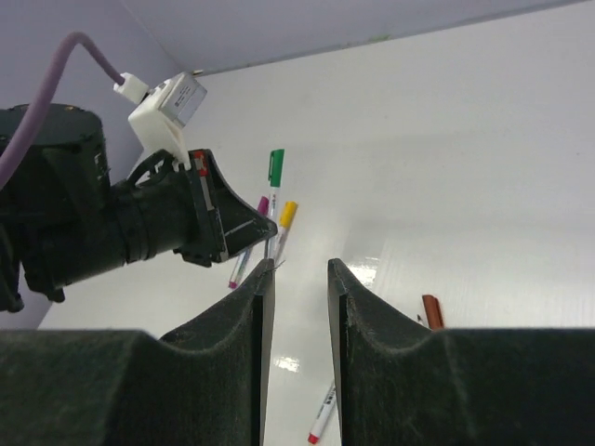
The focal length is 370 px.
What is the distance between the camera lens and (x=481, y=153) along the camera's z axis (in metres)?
0.426

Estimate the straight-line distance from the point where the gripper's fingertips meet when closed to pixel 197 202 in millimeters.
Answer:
171

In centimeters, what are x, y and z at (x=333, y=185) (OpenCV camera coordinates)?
(4.1, -5.8, 50.2)

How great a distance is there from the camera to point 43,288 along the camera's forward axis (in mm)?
243

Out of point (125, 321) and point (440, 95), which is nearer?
point (440, 95)

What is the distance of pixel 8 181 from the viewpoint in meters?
0.204

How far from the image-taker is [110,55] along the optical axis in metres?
0.741

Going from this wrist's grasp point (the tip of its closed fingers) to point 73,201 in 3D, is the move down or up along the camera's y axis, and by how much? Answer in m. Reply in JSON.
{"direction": "up", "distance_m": 0.032}

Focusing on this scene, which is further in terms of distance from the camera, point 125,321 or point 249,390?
point 125,321

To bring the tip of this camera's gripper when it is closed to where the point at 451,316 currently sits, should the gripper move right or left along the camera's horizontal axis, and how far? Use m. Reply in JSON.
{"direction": "right", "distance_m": 0.145}

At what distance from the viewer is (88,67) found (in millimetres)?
709

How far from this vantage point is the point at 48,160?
201 millimetres

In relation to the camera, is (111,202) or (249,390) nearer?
(249,390)

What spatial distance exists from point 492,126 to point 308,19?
0.412m

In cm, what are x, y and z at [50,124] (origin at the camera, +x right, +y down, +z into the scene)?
(-14.6, -6.0, 20.8)

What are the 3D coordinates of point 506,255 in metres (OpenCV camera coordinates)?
(0.200, 0.028, 0.357)

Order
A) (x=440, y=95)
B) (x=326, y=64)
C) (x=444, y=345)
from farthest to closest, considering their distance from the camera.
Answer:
(x=326, y=64) > (x=440, y=95) > (x=444, y=345)

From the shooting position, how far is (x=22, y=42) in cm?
61.5

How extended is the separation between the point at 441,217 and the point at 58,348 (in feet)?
1.360

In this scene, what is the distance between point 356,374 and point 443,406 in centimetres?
3.4

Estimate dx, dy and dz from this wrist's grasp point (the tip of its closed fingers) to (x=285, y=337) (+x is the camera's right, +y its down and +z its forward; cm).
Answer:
(-1.9, 11.0, 27.0)

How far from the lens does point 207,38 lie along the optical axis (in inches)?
30.72

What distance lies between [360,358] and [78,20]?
2.844 feet

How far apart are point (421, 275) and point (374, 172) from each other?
16.0cm

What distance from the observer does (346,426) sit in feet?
0.280

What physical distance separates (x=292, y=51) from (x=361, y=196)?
1.419 ft

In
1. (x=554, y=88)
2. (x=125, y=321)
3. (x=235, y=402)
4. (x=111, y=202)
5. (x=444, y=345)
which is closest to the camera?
(x=444, y=345)
